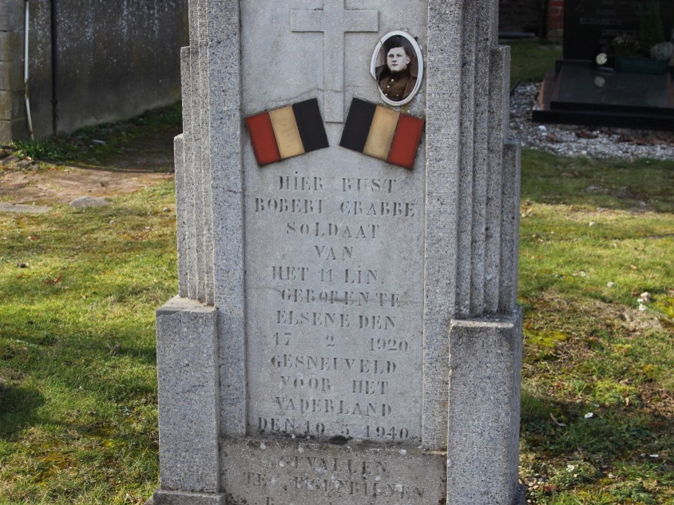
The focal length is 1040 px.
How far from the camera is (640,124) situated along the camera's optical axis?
12063 millimetres

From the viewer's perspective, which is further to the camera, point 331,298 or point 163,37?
point 163,37

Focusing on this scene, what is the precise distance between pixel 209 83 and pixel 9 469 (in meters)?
2.00

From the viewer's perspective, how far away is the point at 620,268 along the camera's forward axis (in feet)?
23.6

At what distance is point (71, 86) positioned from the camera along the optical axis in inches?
477

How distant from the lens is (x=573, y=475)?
4.61 m

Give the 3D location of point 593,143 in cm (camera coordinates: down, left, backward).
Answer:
(-122, -287, -1169)

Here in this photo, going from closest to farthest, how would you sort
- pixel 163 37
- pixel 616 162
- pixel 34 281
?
1. pixel 34 281
2. pixel 616 162
3. pixel 163 37

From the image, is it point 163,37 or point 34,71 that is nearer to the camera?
point 34,71

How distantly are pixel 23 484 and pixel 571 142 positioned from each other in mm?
8620

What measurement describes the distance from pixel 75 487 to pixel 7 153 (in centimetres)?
732

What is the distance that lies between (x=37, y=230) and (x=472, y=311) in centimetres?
541

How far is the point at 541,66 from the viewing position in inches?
626

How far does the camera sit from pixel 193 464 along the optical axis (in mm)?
4190

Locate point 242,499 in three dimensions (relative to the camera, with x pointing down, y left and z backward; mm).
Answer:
(1003, 383, -4217)

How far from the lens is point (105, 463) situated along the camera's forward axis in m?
4.70

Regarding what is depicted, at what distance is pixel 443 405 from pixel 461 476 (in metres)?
0.27

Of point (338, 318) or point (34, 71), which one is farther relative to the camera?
point (34, 71)

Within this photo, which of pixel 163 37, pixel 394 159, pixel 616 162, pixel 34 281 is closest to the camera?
pixel 394 159

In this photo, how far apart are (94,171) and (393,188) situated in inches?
295

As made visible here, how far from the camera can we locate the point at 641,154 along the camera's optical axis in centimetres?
1130

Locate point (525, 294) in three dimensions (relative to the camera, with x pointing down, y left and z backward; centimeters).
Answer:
(27, -121, -672)

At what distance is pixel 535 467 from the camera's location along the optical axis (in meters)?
4.71
